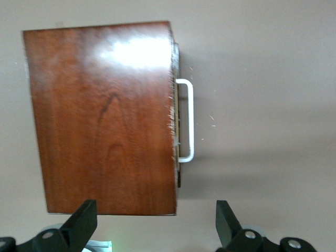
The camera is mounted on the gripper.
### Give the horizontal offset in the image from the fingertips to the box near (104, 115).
left by 10.5 centimeters

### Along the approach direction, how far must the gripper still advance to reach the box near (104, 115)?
20.1 centimeters

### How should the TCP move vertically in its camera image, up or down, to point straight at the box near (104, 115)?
up

